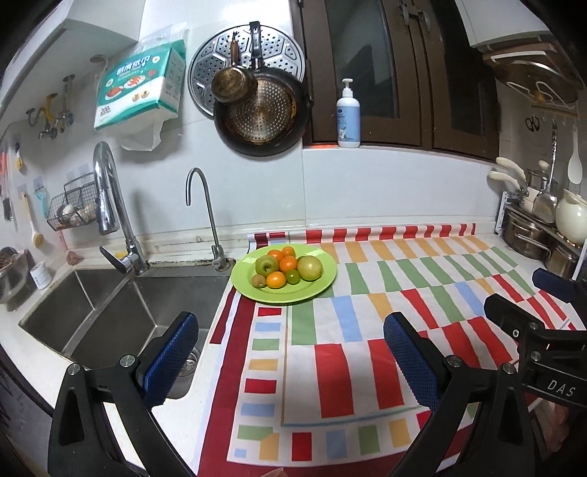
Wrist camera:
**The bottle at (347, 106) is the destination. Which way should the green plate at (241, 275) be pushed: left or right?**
Right

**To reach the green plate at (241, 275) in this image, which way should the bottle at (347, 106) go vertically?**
Down

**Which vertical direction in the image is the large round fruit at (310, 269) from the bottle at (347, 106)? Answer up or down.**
Down

